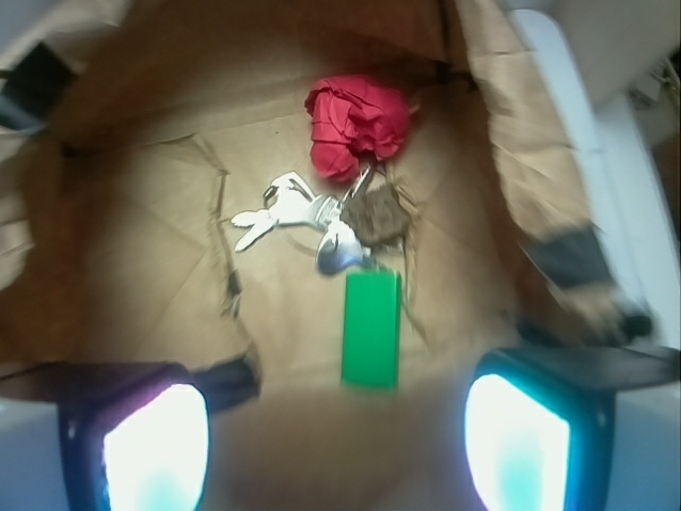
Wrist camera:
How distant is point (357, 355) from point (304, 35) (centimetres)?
17.8 cm
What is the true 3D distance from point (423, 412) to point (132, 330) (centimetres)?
17.5 cm
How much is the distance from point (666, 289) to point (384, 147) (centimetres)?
19.2 cm
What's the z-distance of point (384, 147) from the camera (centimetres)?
19.5 cm
